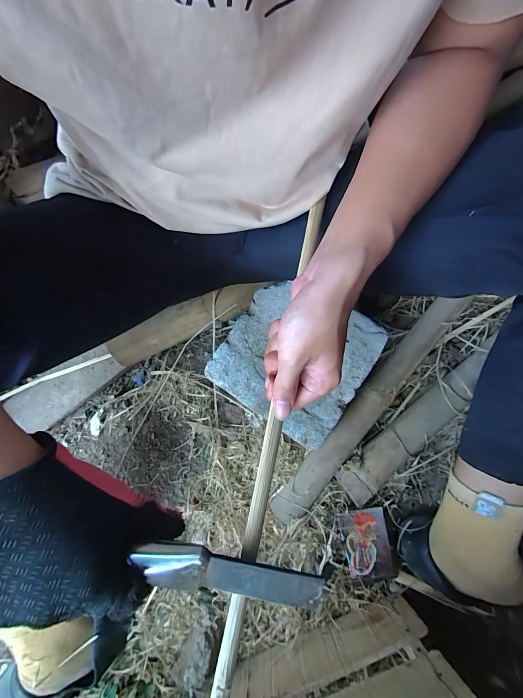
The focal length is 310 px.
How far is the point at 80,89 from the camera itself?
0.584ft

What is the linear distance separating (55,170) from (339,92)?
30.4 cm

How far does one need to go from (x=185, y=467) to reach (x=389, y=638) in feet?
1.10

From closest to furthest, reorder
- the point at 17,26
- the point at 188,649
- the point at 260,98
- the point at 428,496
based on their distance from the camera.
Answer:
the point at 17,26, the point at 260,98, the point at 188,649, the point at 428,496

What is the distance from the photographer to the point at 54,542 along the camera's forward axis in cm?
18.7

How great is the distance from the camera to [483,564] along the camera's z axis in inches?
14.06

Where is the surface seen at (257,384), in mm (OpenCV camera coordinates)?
(-6, 49, 424)

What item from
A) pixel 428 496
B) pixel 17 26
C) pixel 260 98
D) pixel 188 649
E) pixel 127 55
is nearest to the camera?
pixel 17 26

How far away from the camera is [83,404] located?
0.53 metres

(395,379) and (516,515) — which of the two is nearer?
(516,515)

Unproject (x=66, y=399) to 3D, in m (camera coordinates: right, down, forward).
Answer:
(-0.327, 0.085, 0.515)

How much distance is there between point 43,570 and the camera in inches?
7.22

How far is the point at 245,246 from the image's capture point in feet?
1.16

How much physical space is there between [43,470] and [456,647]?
0.59 meters

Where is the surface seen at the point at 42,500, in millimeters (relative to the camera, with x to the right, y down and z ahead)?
(-136, 94, 190)

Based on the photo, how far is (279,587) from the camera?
23.4 cm

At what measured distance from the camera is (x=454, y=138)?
255mm

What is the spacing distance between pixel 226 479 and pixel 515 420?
37.3cm

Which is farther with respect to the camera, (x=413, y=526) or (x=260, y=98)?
(x=413, y=526)

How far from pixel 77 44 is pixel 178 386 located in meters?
0.43

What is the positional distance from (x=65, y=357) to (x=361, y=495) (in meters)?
0.42

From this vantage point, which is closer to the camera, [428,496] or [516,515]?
[516,515]

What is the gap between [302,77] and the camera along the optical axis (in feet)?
0.70
